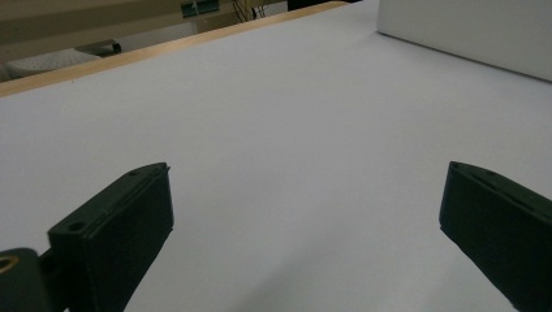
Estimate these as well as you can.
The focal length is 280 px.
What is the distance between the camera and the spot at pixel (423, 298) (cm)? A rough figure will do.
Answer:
14 cm
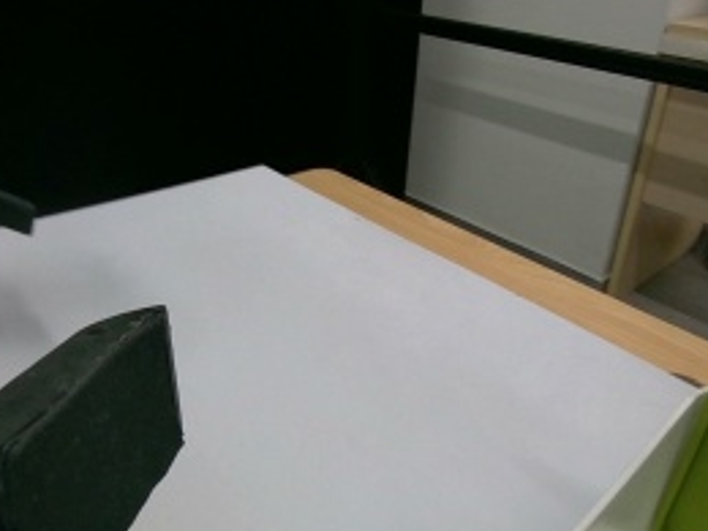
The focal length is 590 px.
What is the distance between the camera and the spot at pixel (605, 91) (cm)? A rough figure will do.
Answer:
141 cm
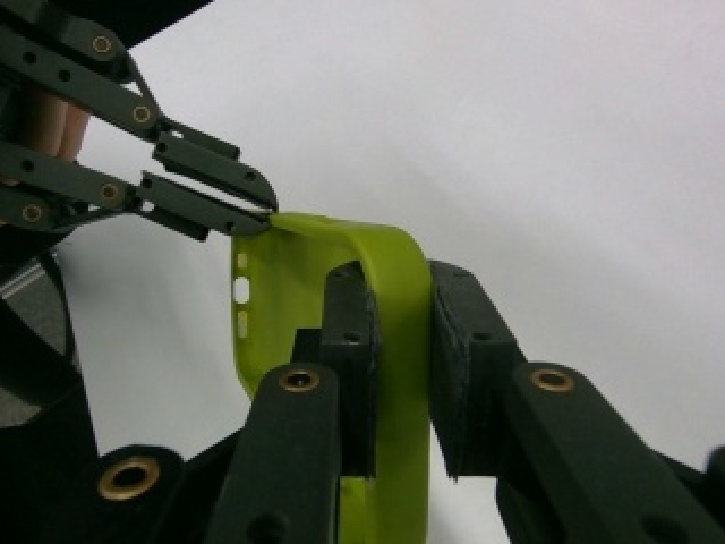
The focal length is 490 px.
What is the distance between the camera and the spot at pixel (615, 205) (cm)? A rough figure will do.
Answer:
25 cm
